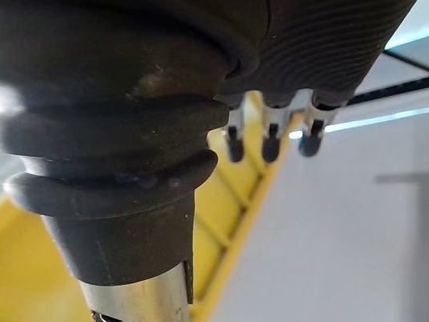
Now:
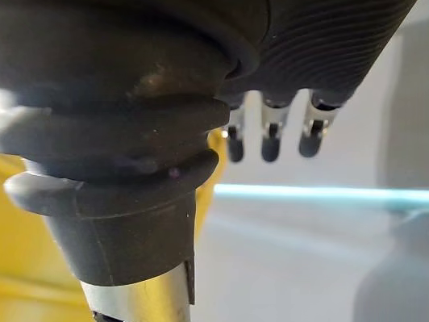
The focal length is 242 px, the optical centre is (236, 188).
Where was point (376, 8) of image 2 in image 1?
on the gripper
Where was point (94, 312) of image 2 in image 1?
on the gripper
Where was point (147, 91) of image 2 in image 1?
on the gripper
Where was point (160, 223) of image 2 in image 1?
on the gripper
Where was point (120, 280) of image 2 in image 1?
on the gripper
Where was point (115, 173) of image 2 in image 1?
on the gripper
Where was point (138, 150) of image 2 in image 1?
on the gripper
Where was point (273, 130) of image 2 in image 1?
on the gripper
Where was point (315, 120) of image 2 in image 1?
on the gripper
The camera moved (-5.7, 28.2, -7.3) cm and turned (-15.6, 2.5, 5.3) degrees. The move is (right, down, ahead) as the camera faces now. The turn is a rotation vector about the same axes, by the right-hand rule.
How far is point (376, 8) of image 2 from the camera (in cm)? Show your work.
Match in image 1: it moves with the camera, so can't triangulate
Depth ≈ 6.3 cm
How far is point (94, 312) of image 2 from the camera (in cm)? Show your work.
Match in image 1: it moves with the camera, so can't triangulate
Depth ≈ 8.9 cm
